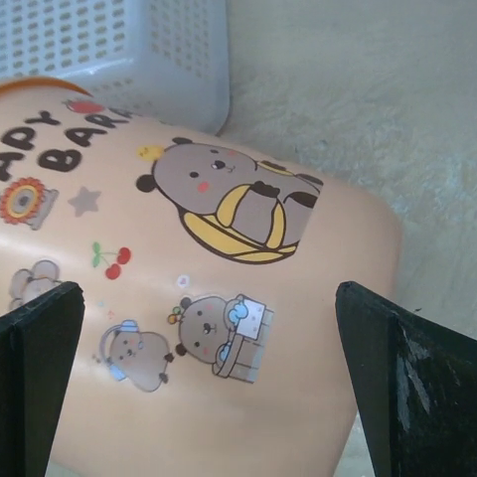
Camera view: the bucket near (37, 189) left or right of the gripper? Left.
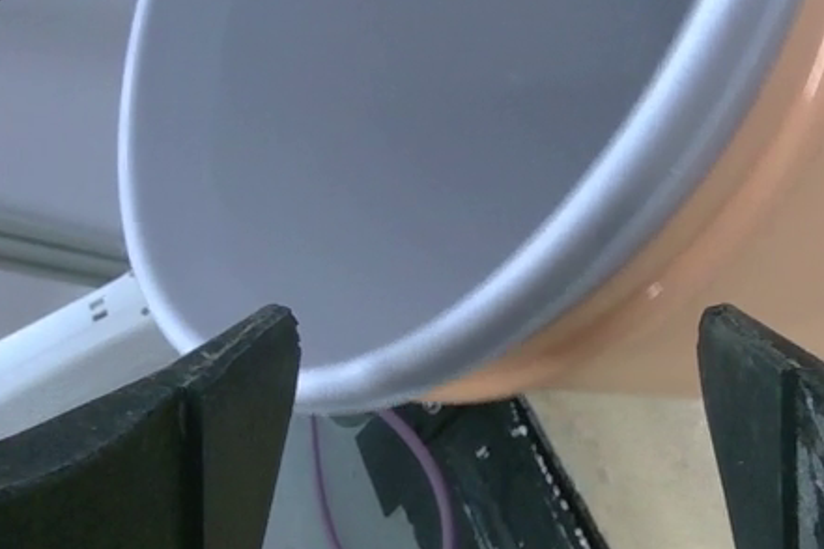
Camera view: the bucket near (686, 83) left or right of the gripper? Right.
